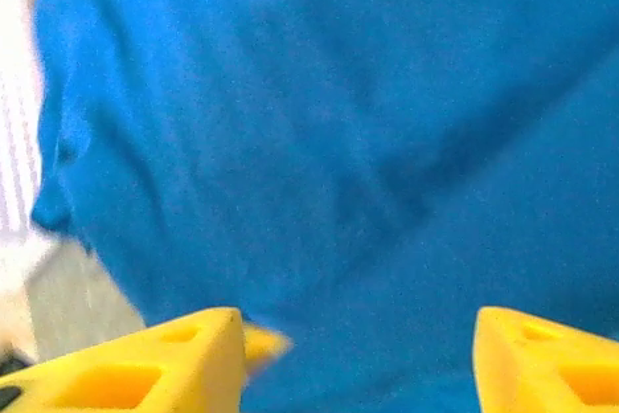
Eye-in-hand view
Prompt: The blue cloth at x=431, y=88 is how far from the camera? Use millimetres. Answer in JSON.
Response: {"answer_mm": 197}

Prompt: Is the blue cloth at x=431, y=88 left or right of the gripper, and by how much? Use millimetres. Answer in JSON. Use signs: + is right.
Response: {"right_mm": 28}

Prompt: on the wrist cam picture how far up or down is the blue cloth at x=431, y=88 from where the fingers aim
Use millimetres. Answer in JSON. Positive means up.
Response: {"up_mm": 3}

